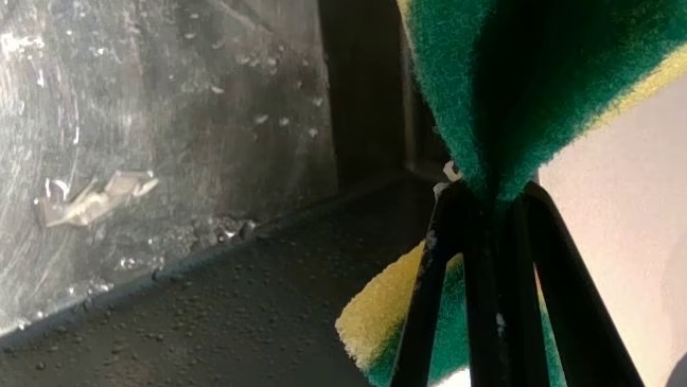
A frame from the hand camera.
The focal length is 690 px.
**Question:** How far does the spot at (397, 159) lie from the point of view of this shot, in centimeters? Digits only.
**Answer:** 61.7

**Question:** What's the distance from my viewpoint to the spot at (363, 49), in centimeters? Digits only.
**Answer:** 56.7

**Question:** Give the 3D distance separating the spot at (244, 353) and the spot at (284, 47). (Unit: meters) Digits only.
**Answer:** 0.226

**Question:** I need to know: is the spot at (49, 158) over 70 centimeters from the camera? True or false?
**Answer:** false

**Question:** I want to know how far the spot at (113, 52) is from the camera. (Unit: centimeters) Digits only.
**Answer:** 44.7

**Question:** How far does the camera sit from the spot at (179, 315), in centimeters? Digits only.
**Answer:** 46.2

